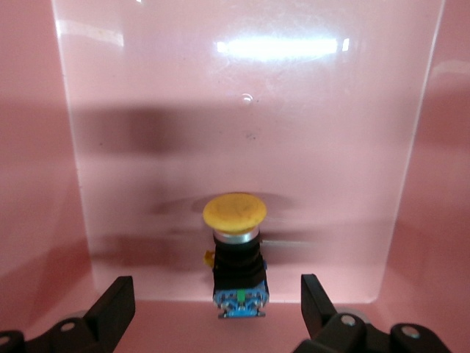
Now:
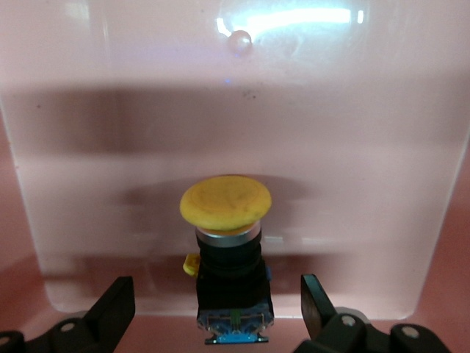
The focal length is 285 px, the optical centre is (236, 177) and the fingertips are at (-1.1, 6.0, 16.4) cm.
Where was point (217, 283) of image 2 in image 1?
[228, 271]
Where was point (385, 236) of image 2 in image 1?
[352, 236]
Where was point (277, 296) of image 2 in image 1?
[272, 284]
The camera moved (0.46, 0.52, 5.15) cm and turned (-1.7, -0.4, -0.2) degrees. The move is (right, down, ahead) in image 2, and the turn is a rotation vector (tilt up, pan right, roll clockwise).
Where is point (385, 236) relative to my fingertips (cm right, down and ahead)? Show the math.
Same point in image 1: (352, 236)
Lens distortion: small
Without the rotation = (352, 236) rotated by (1.7, 0.4, 0.2) degrees = (353, 228)
Shift in x = 353 - 385 = -32 px
Pixels from centre = 353 - 236 = 117 px
Depth = (focal length * move right - pixels from centre * move ahead) / shift = (285 * 0.46 - 117 * 5.15) / (-32) = (131.1 - 602.55) / (-32) = -471.45 / (-32) = 14.7 cm
Right of the camera = (x - centre x) * depth / focal length = (385 - 236) * 14.7 / 285 = 7.7 cm
Down from the camera = (y - centre y) * depth / focal length = (236 - 177) * 14.7 / 285 = 3.0 cm
From the fingertips = (right, down, depth) - fingertips = (7.7, 3.0, 14.7) - (-1.1, 6.0, 16.4) = (8.8, -3.0, -1.7) cm
Between the fingers? no
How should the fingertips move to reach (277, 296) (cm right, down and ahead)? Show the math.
Same point in image 1: (272, 284)
Lens distortion: small
Without the rotation = (272, 284) rotated by (1.7, 0.4, 0.2) degrees = (273, 275)
Shift in y = 275 - 296 = -21 px
Pixels from centre = 275 - 177 = 98 px
Depth = (focal length * move down - pixels from centre * move ahead) / shift = (285 * 0.52 - 98 * 5.15) / (-21) = (148.2 - 504.7) / (-21) = -356.5 / (-21) = 17.0 cm
Right of the camera = (x - centre x) * depth / focal length = (277 - 236) * 17.0 / 285 = 2.4 cm
Down from the camera = (y - centre y) * depth / focal length = (296 - 177) * 17.0 / 285 = 7.1 cm
From the fingertips = (right, down, depth) - fingertips = (2.4, 7.1, 17.0) - (-1.1, 6.0, 16.4) = (3.5, 1.1, 0.6) cm
Between the fingers? maybe
